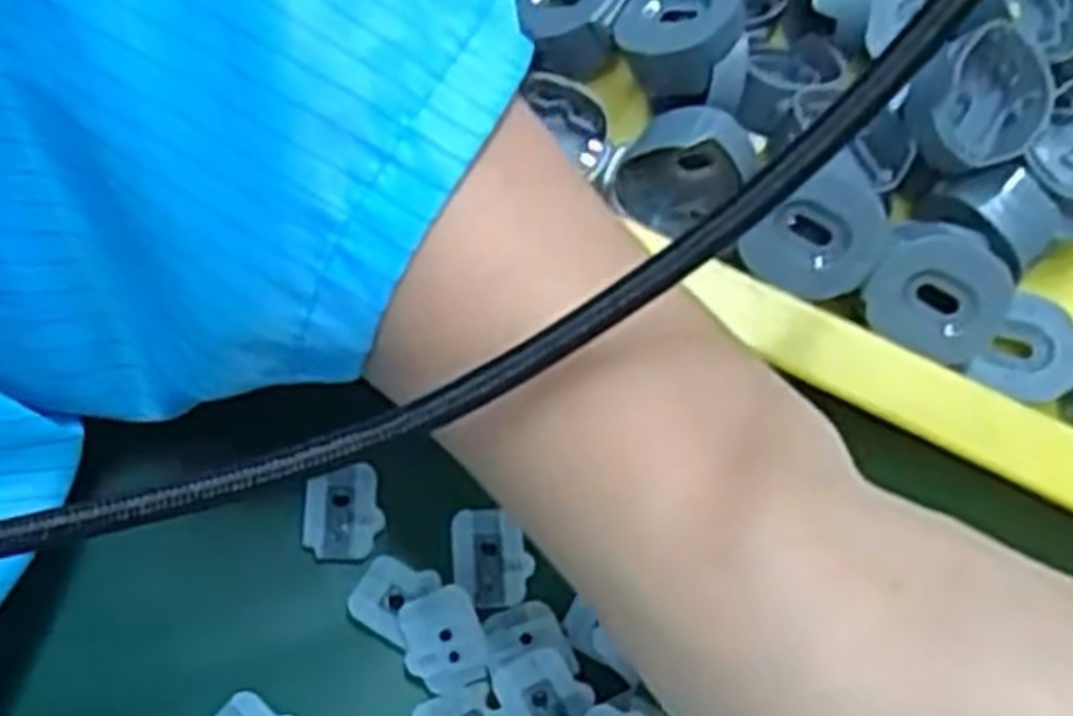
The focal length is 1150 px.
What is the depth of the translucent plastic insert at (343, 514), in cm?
25.6
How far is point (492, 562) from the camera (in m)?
0.25
